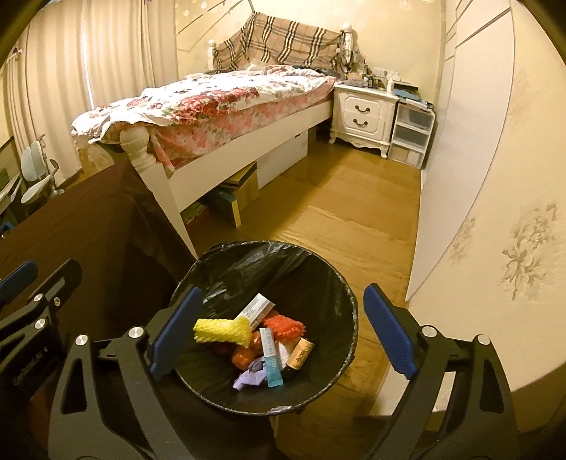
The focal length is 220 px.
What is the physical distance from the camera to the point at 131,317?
0.173 meters

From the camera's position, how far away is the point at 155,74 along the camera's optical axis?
6.656ft

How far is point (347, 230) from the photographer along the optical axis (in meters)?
1.046

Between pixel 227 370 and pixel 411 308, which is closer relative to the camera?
pixel 227 370

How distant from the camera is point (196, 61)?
2334mm

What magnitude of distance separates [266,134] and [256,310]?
0.963 meters

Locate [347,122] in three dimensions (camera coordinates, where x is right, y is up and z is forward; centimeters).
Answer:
(52.9, 89.0, 161.4)

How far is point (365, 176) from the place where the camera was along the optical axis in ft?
4.673

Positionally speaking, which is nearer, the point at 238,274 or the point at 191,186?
the point at 238,274

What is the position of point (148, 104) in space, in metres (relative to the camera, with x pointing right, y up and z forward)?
(-0.472, 0.432, 0.560)

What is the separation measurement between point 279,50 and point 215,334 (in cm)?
241.7

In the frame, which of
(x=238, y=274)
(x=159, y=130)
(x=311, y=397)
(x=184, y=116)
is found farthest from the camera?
(x=184, y=116)

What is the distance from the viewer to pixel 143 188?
0.353 m

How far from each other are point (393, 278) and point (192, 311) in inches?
35.94

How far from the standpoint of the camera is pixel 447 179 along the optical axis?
0.676 m

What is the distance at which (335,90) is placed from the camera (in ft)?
4.825

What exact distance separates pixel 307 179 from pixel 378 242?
634mm

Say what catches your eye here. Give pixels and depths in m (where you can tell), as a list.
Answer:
- black liner (318, 283): 0.324 m
- yellow foam net (221, 329)
- pale wall (495, 212)
